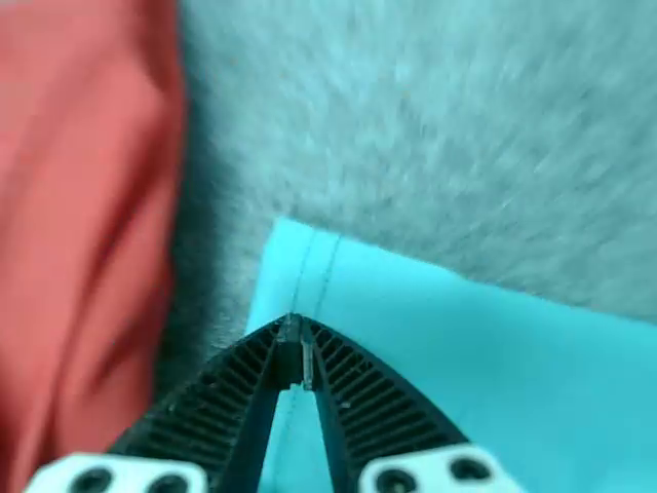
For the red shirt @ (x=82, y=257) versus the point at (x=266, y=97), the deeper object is the point at (x=266, y=97).
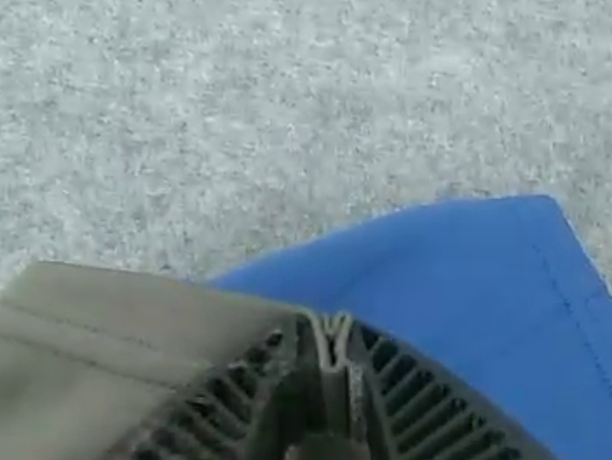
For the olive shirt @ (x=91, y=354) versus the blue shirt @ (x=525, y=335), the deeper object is the blue shirt.
